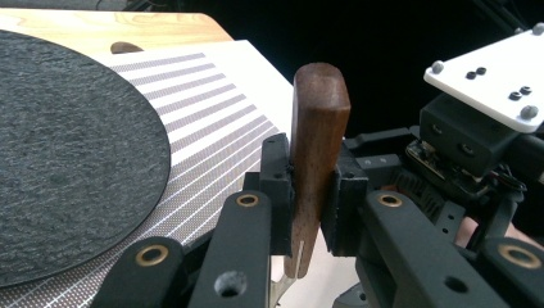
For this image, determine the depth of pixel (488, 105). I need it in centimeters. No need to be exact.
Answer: about 14 centimeters
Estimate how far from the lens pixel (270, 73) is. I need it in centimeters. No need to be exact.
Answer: about 51 centimeters
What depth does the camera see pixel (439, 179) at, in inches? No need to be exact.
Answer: about 6 inches
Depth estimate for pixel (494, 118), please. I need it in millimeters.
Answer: about 138 millimeters
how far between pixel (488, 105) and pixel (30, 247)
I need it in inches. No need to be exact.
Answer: about 10 inches
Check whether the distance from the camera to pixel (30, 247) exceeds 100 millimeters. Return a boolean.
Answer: true
